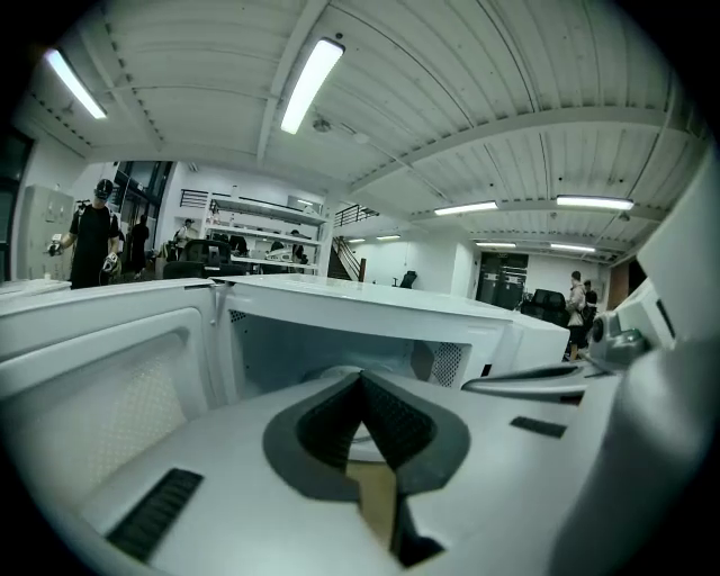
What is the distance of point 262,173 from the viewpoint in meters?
2.629

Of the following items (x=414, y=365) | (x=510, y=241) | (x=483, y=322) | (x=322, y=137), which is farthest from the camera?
(x=510, y=241)

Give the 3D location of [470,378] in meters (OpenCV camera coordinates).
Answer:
(0.133, 0.110, 0.166)

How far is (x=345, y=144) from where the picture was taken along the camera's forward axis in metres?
2.089

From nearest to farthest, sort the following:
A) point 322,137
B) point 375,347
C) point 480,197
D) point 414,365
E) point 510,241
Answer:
point 414,365 → point 375,347 → point 322,137 → point 480,197 → point 510,241

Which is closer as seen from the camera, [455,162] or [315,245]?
[455,162]

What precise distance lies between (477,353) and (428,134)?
2.621 metres

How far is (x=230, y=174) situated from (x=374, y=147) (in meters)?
3.975

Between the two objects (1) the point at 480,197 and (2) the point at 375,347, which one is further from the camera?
(1) the point at 480,197

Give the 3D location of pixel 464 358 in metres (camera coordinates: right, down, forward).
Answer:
(0.124, 0.085, 0.174)

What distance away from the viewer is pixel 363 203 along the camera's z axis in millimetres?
3680

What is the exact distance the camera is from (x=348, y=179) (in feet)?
10.386

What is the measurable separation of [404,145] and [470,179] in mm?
1338

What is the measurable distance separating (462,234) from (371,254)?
308.9cm

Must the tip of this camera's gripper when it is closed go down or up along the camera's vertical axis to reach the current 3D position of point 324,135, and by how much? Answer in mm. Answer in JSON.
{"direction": "up", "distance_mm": 2189}

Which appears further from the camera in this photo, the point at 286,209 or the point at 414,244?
the point at 414,244

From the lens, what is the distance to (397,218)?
430.2cm

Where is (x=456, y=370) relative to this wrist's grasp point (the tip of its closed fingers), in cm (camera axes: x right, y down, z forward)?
(11.4, 5.3, 7.3)

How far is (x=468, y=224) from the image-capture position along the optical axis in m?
4.183

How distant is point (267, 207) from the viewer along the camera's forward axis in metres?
2.233

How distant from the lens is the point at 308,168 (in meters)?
2.808

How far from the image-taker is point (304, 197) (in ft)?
13.278

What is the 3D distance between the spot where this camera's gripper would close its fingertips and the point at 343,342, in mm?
349

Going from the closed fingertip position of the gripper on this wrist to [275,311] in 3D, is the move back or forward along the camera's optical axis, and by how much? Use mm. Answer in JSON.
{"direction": "forward", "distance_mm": 53}

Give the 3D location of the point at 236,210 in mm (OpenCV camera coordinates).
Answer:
(-1996, -1235, 2281)

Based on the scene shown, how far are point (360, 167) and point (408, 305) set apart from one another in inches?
130.58

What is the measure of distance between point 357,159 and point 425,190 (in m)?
1.534
